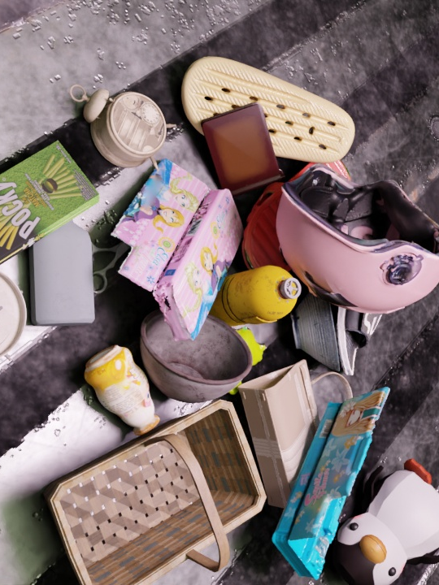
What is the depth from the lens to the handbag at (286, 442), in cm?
106.2
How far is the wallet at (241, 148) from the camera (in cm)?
103.5
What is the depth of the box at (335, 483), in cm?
97.8
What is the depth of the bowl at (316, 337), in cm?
107.5
